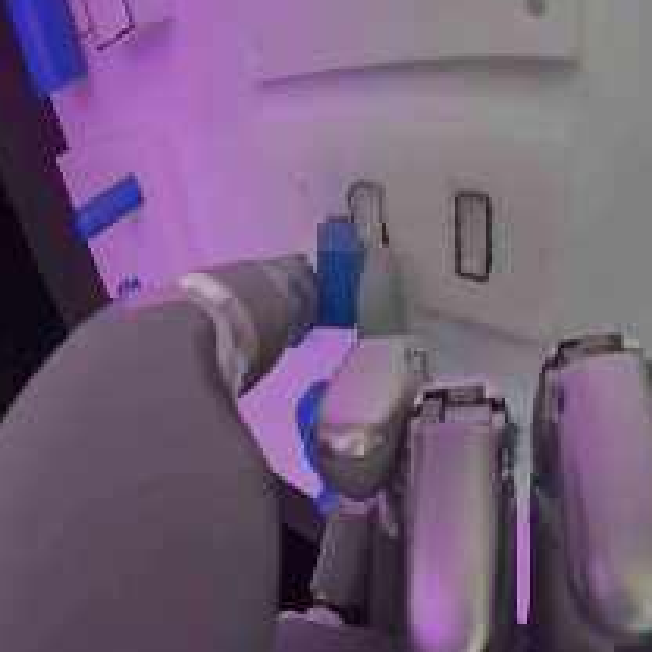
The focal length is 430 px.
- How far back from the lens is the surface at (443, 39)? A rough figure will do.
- The depth is 0.10 m.
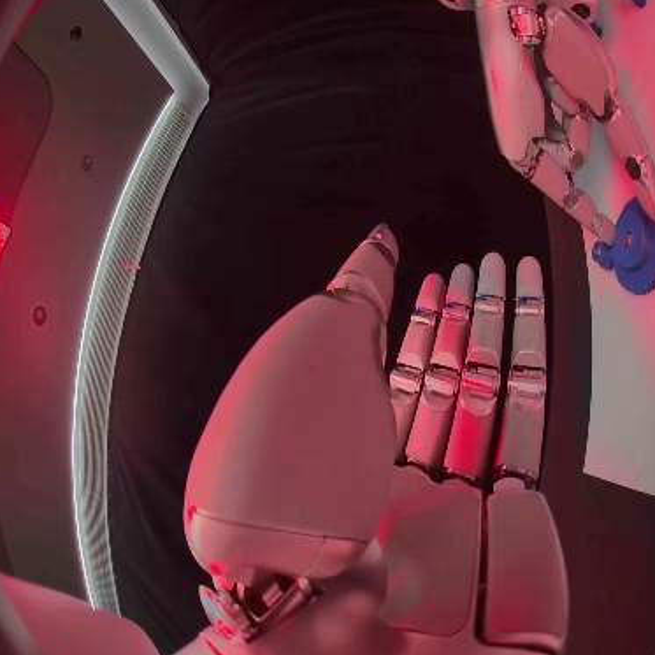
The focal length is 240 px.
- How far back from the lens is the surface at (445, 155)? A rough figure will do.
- The depth is 0.58 m.
